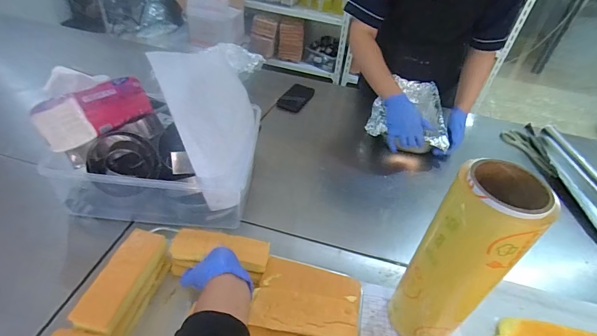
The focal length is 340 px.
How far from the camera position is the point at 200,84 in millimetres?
637

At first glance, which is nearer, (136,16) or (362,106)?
(362,106)

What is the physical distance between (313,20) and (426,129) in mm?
1544

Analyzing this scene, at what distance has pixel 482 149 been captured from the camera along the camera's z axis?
1006mm

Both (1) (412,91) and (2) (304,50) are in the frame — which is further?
(2) (304,50)

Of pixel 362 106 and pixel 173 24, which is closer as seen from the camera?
pixel 362 106

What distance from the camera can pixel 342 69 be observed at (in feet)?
7.69

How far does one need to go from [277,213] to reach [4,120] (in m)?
0.90

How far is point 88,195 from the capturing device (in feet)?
2.07

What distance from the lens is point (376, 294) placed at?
577mm

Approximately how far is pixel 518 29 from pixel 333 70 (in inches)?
42.31

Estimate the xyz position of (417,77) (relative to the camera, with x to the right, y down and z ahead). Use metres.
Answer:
(0.359, -0.272, 1.031)

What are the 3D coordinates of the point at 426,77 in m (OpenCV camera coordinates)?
(0.381, -0.268, 1.017)

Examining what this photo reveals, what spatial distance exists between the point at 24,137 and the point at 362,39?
3.423 feet

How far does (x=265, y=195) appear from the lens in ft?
2.35

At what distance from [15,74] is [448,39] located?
1.95m

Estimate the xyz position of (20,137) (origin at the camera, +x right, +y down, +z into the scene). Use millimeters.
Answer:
(-845, -93, 1040)

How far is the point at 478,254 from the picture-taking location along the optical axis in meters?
0.38

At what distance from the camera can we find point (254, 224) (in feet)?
2.19

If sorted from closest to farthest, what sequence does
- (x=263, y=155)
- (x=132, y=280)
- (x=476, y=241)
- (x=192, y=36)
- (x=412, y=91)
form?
(x=476, y=241) < (x=132, y=280) < (x=263, y=155) < (x=412, y=91) < (x=192, y=36)

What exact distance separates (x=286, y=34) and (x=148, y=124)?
1.67m

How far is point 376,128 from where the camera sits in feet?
2.85

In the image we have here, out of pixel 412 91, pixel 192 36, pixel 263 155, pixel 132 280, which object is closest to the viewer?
pixel 132 280
